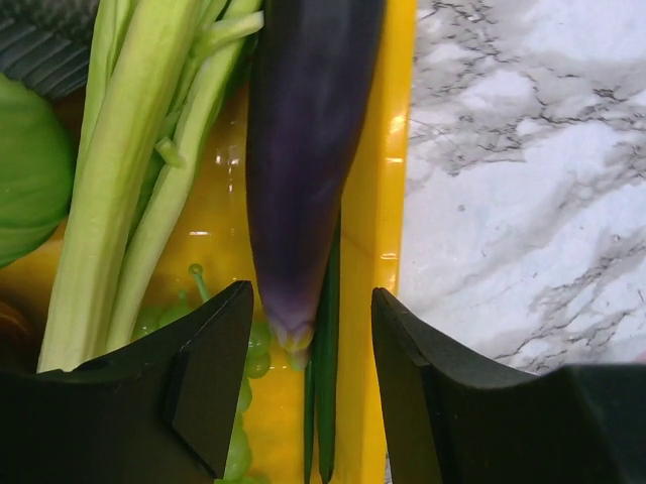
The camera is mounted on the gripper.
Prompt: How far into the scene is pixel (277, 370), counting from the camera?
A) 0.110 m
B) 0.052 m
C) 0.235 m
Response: C

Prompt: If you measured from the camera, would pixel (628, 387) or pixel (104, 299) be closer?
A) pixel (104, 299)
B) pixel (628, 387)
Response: B

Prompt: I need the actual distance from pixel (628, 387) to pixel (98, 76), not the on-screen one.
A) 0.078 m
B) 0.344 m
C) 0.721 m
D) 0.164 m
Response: D

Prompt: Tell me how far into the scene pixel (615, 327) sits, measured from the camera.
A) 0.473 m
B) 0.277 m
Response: B

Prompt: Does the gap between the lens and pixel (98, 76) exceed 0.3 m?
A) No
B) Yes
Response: A

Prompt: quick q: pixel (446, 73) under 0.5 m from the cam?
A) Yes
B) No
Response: A

